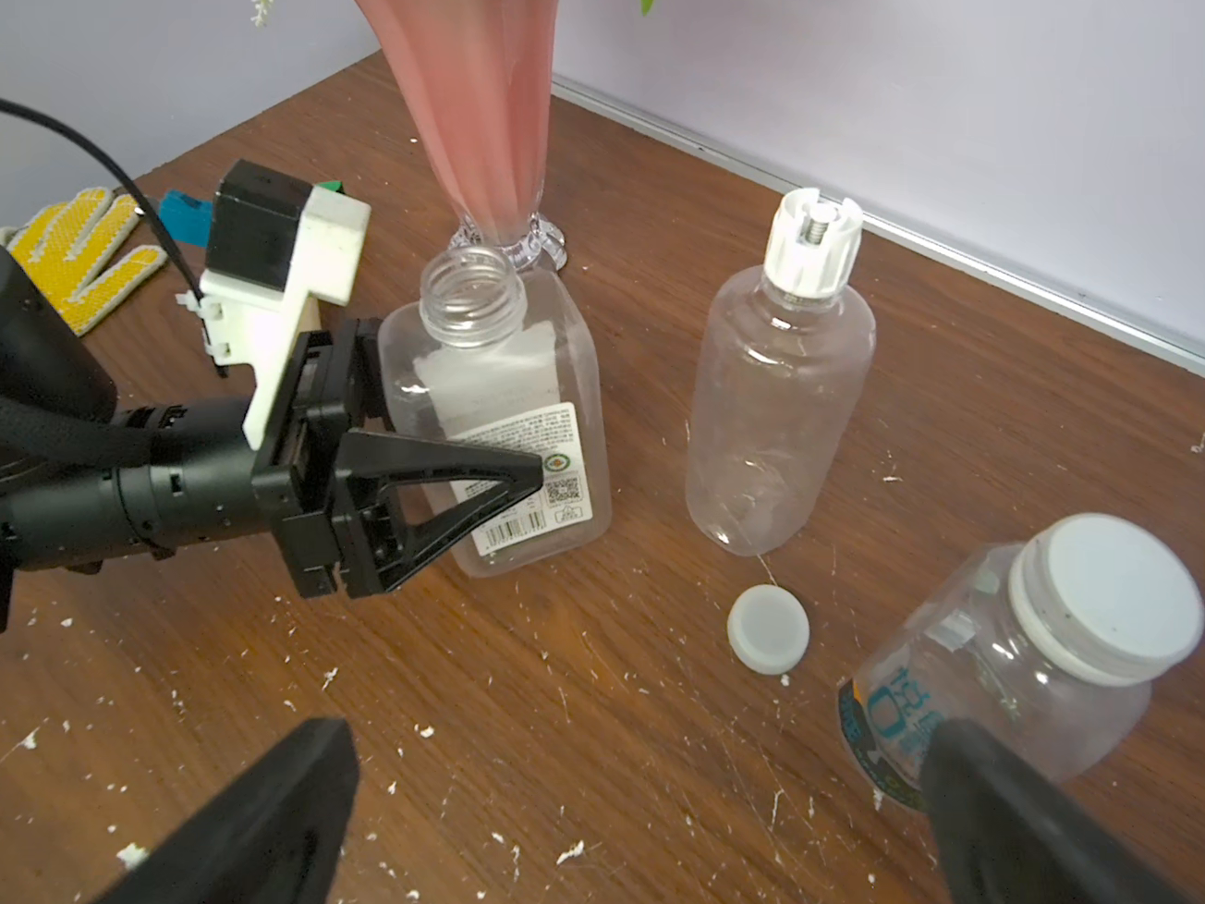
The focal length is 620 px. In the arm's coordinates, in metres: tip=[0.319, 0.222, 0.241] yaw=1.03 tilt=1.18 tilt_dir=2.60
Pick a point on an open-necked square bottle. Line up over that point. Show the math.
Open-necked square bottle: pixel (503, 377)
Where the gripper would land: (612, 896)
Gap right in the image ≈ -0.046 m
Gap up in the image ≈ 0.148 m
Image right, in the arm's axes = (cos(yaw), sin(yaw)) = (cos(1.03), sin(1.03)) = (0.515, 0.857)
Image up, in the arm's axes = (-sin(yaw), cos(yaw)) = (-0.857, 0.515)
Move = gap right * image right + gap up * image up = -0.046 * (0.515, 0.857) + 0.148 * (-0.857, 0.515) = (-0.151, 0.037) m
Goal = tip + move = (0.319, 0.222) + (-0.151, 0.037) = (0.168, 0.259) m
Distance to move = sqrt((-0.151)^2 + 0.037^2) = 0.155 m
Lined up already (within 0.02 m)? 0.155 >= 0.02, so no
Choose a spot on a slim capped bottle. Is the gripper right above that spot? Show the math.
Slim capped bottle: pixel (783, 396)
Where the gripper would land: (612, 896)
Gap right in the image ≈ 0.071 m
Gap up in the image ≈ 0.150 m
Image right, in the arm's axes = (cos(yaw), sin(yaw)) = (cos(1.03), sin(1.03)) = (0.515, 0.857)
Image up, in the arm's axes = (-sin(yaw), cos(yaw)) = (-0.857, 0.515)
Move = gap right * image right + gap up * image up = 0.071 * (0.515, 0.857) + 0.150 * (-0.857, 0.515) = (-0.092, 0.138) m
Goal = tip + move = (0.319, 0.222) + (-0.092, 0.138) = (0.227, 0.360) m
Distance to move = sqrt((-0.092)^2 + 0.138^2) = 0.166 m
Lined up (within 0.02 m)? 0.166 >= 0.02, so no
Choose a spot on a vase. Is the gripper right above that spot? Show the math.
Vase: pixel (472, 91)
Where the gripper would land: (612, 896)
Gap right in the image ≈ -0.082 m
Gap up in the image ≈ 0.327 m
Image right, in the arm's axes = (cos(yaw), sin(yaw)) = (cos(1.03), sin(1.03)) = (0.515, 0.857)
Image up, in the arm's axes = (-sin(yaw), cos(yaw)) = (-0.857, 0.515)
Move = gap right * image right + gap up * image up = -0.082 * (0.515, 0.857) + 0.327 * (-0.857, 0.515) = (-0.322, 0.098) m
Goal = tip + move = (0.319, 0.222) + (-0.322, 0.098) = (-0.003, 0.320) m
Distance to move = sqrt((-0.322)^2 + 0.098^2) = 0.337 m
Lined up (within 0.02 m)? 0.337 >= 0.02, so no
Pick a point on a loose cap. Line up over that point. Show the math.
Loose cap: pixel (768, 626)
Where the gripper would land: (612, 896)
Gap right in the image ≈ 0.082 m
Gap up in the image ≈ 0.106 m
Image right, in the arm's axes = (cos(yaw), sin(yaw)) = (cos(1.03), sin(1.03)) = (0.515, 0.857)
Image up, in the arm's axes = (-sin(yaw), cos(yaw)) = (-0.857, 0.515)
Move = gap right * image right + gap up * image up = 0.082 * (0.515, 0.857) + 0.106 * (-0.857, 0.515) = (-0.049, 0.125) m
Goal = tip + move = (0.319, 0.222) + (-0.049, 0.125) = (0.270, 0.347) m
Distance to move = sqrt((-0.049)^2 + 0.125^2) = 0.134 m
Lined up already (within 0.02 m)? 0.134 >= 0.02, so no
